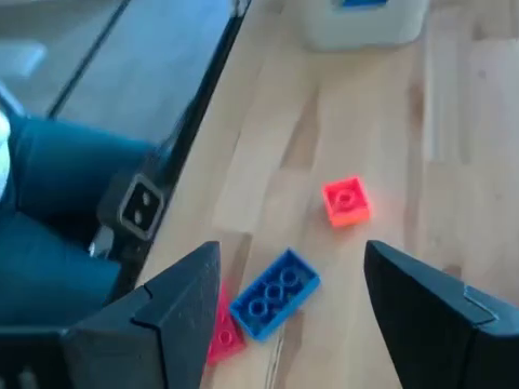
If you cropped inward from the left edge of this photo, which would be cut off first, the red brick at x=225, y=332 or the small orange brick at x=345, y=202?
the red brick

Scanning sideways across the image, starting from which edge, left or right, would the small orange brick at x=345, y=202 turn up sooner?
right

